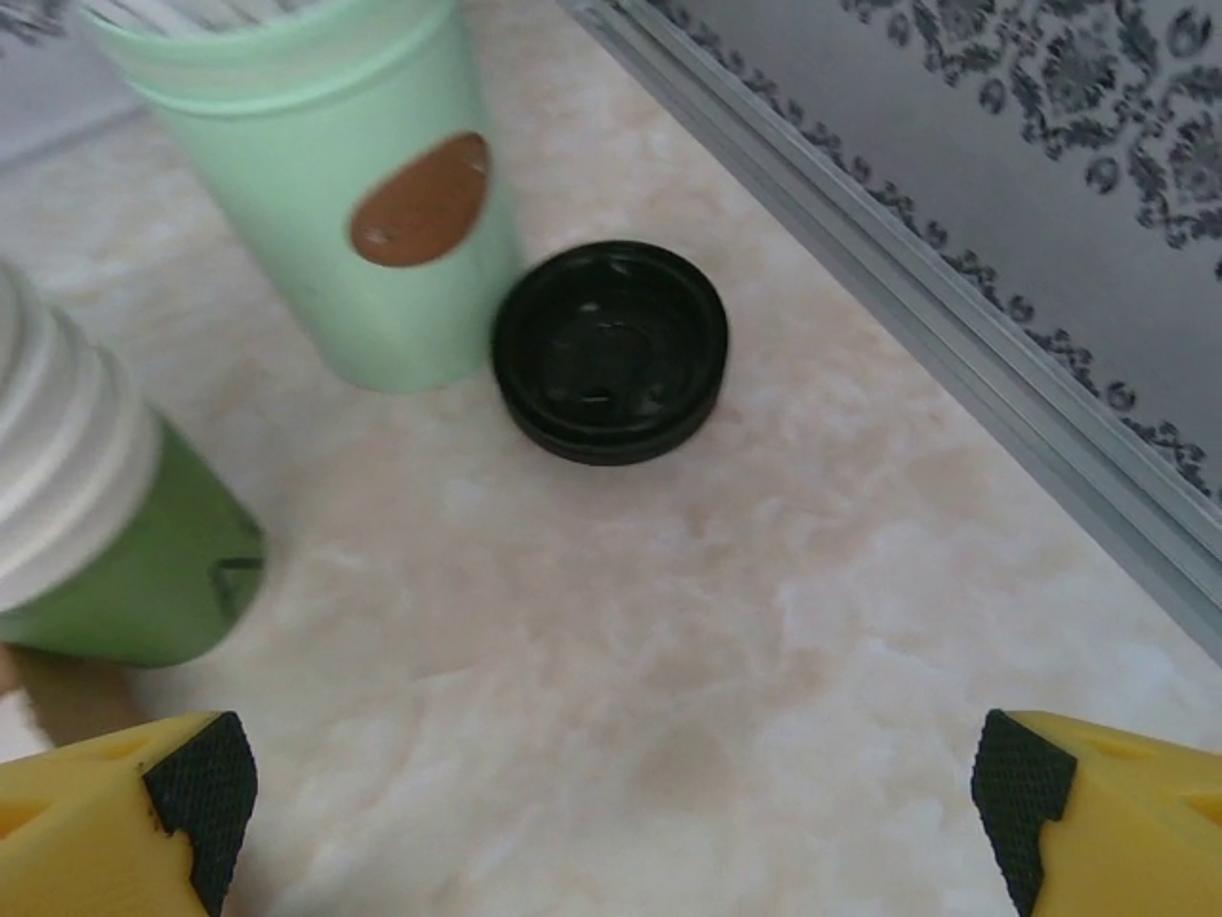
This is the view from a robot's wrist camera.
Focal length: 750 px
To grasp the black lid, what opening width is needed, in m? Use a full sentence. From the image, the width of the black lid is estimated at 0.088m.
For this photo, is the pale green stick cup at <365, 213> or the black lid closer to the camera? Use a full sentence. Of the pale green stick cup at <365, 213> and the black lid, the shallower in depth is the pale green stick cup.
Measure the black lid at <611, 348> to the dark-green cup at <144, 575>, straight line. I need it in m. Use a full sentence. Measured in 3D, the distance from the black lid to the dark-green cup at <144, 575> is 0.176m.
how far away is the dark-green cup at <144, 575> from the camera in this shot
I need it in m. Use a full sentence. In this image, the depth of the dark-green cup at <144, 575> is roughly 0.214m.
